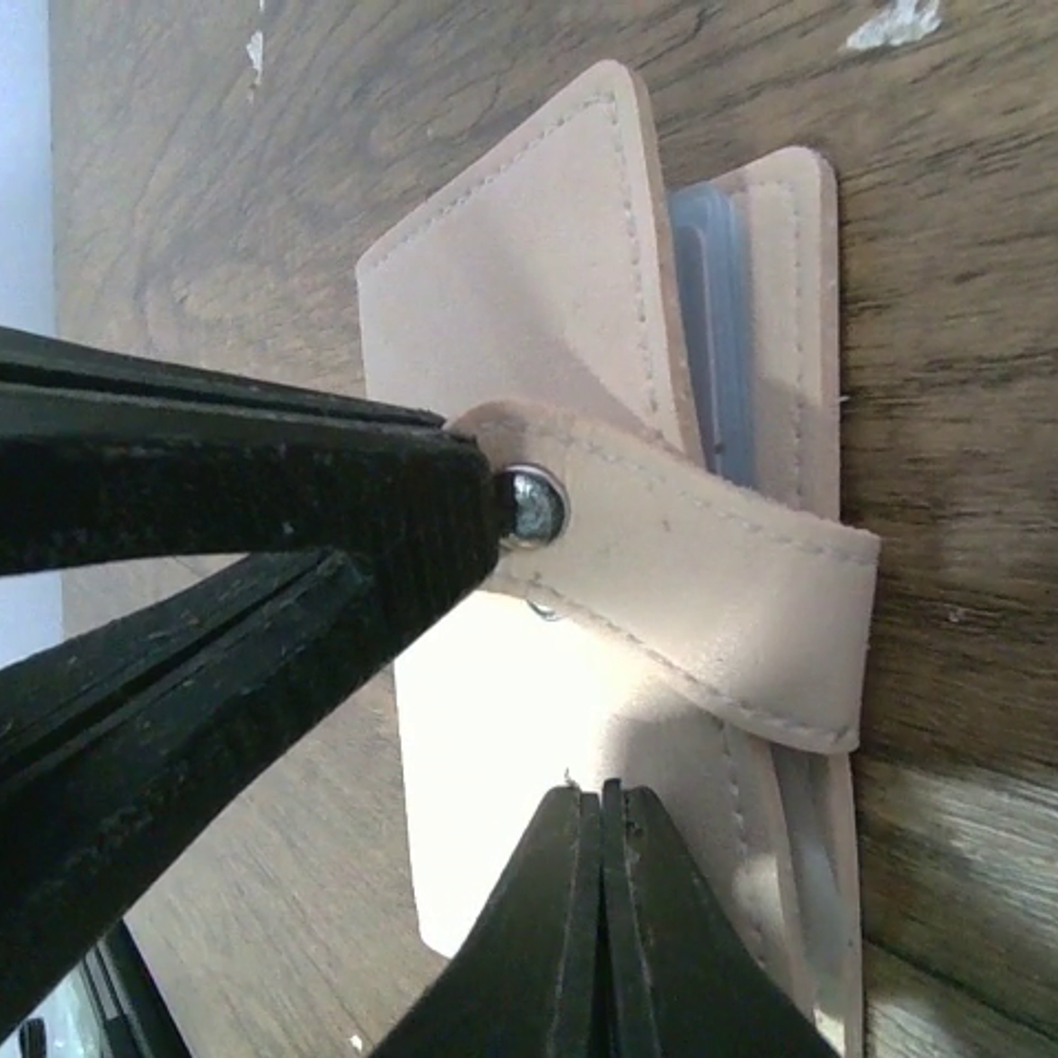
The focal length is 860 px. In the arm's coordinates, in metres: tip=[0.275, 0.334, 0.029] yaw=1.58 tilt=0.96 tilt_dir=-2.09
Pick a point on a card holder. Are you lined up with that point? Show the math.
Card holder: pixel (695, 673)
Spot straight below the gripper: (713, 805)
Error right in the image ≈ 0.015 m (as if seen from straight overhead; perspective puts the point's pixel left of the landing spot)
Error up in the image ≈ 0.021 m
Image right, in the arm's axes = (cos(yaw), sin(yaw)) = (cos(1.58), sin(1.58)) = (-0.009, 1.000)
Image up, in the arm's axes = (-sin(yaw), cos(yaw)) = (-1.000, -0.009)
Move = error right × image right + error up × image up = 0.015 × (-0.009, 1.000) + 0.021 × (-1.000, -0.009) = (-0.021, 0.015) m
New position = tip + move = (0.275, 0.334) + (-0.021, 0.015) = (0.254, 0.349) m
Length of the move = √((-0.021)² + 0.015²) = 0.026 m
Lined up (within 0.02 m)? 0.026 ≥ 0.02, so no
